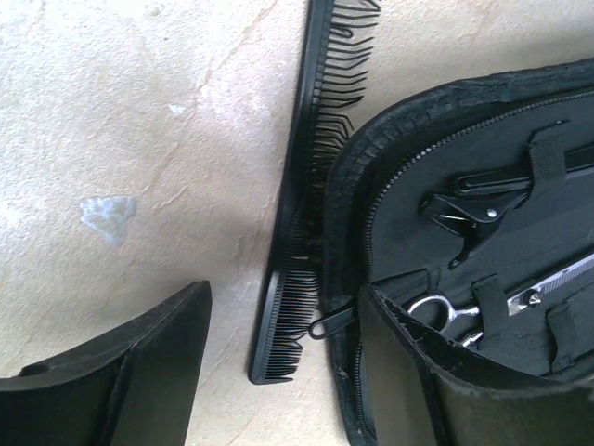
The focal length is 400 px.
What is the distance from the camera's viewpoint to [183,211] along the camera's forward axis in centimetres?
14.0

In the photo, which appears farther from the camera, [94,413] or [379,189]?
[379,189]

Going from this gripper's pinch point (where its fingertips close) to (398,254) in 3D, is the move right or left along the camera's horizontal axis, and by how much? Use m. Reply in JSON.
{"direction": "right", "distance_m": 0.046}

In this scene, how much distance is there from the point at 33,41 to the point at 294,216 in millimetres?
96

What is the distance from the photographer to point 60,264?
13.2 cm

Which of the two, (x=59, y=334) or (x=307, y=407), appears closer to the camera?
(x=59, y=334)

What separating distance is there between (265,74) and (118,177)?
0.193 feet

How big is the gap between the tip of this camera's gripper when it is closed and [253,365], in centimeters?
4.1

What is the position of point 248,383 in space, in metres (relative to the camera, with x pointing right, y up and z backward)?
(-0.021, -0.070, -0.173)

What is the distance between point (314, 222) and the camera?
156 mm

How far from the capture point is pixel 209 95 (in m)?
0.130

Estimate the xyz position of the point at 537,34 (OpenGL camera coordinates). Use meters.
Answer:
(0.102, 0.079, -0.165)

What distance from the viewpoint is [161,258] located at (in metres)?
0.142

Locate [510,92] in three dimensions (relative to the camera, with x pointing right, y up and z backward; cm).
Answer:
(6.9, 4.2, -12.7)

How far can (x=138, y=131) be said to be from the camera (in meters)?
0.127

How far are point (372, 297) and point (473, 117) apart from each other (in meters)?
0.067

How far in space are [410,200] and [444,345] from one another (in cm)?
6.5

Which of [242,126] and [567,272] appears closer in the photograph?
[242,126]

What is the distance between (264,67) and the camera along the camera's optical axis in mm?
134

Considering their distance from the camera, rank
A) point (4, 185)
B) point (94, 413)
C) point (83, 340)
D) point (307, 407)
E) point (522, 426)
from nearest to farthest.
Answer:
point (522, 426), point (94, 413), point (4, 185), point (83, 340), point (307, 407)

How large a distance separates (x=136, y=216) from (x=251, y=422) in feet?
0.356

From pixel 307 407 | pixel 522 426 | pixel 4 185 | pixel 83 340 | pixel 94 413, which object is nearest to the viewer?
pixel 522 426

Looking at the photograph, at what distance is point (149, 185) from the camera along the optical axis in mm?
133

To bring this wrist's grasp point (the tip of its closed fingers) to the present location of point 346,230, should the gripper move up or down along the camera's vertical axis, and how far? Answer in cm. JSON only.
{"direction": "up", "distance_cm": 2.3}

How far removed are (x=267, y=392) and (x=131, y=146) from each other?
4.68 inches

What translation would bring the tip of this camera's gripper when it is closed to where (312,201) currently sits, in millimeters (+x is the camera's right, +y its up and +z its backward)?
(11, 34, -5)

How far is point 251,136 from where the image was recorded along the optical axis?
5.49 inches
